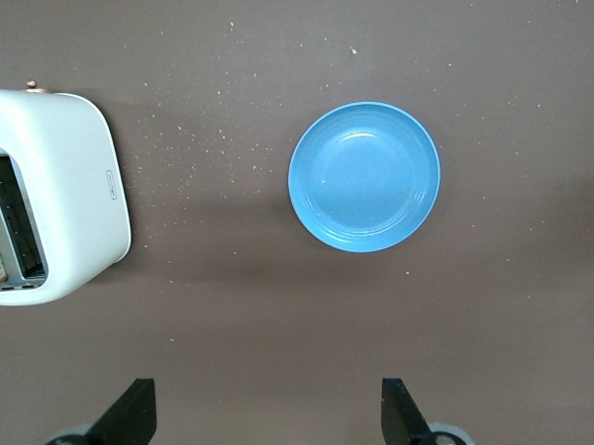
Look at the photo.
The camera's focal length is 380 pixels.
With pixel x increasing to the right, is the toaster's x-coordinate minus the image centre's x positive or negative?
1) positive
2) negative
2
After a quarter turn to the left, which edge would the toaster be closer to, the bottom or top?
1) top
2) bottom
2
